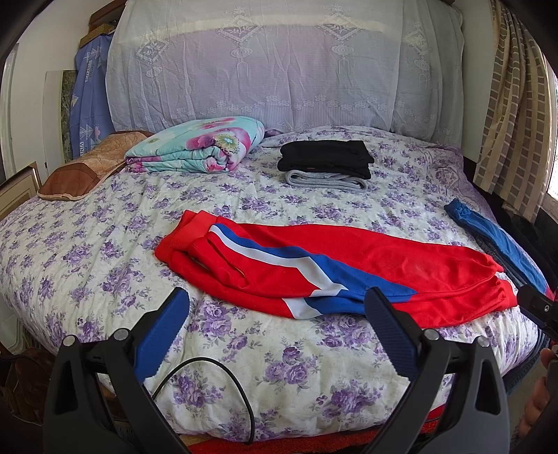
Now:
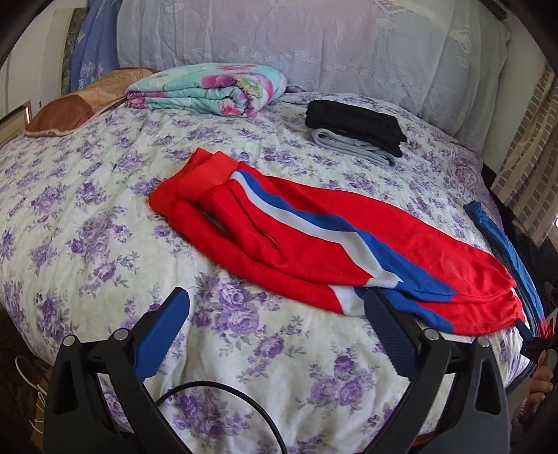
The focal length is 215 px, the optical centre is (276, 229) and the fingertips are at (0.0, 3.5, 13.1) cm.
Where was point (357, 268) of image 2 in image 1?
[309, 284]
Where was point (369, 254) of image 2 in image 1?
[320, 272]
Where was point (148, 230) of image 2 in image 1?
[156, 273]
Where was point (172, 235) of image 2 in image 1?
[172, 275]
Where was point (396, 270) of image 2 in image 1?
[346, 282]
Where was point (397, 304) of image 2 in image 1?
[341, 307]
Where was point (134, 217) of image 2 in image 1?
[146, 265]
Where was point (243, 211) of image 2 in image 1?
[218, 254]
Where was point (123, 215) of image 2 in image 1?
[138, 264]
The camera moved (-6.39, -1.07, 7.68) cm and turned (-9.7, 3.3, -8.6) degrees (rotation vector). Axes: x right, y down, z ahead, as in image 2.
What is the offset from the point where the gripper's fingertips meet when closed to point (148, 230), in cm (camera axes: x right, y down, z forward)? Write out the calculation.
In image 1: (156, 273)
Lens distortion: too large to triangulate
Depth ~ 17.3 cm
Right of the camera ~ -11.7 cm
Down from the camera ~ 0.1 cm
Offset = (right, down, depth) - fingertips = (-11.7, 0.1, 17.3) - (0.0, 3.5, 13.1) = (-11.7, -3.4, 4.2) cm
Between the fingers? no
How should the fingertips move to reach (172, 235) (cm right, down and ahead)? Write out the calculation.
In image 1: (172, 275)
Lens distortion: too large to triangulate
Depth ~ 17.8 cm
Right of the camera ~ -9.3 cm
Down from the camera ~ 0.5 cm
Offset = (right, down, depth) - fingertips = (-9.3, 0.5, 17.8) - (0.0, 3.5, 13.1) = (-9.3, -3.0, 4.7) cm
Between the fingers? no
